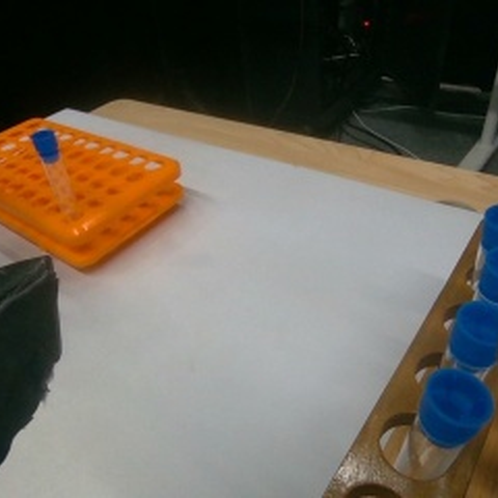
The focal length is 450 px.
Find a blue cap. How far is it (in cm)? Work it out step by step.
Pixel: (457, 405)
Edge pixels: (456, 370), (456, 445)
Apparent size = 445 − 370 = 75 px
Actual size ≈ 1.9 cm
Depth = focal length × actual size / apparent size = 450 × 1.9 / 75 = 11.4 cm
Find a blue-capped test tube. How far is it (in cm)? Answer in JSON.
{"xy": [44, 140], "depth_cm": 30.1}
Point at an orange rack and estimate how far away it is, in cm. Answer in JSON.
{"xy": [127, 189], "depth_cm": 37.2}
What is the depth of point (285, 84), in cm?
155.8
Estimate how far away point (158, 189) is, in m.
0.386
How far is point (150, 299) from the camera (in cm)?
33.7
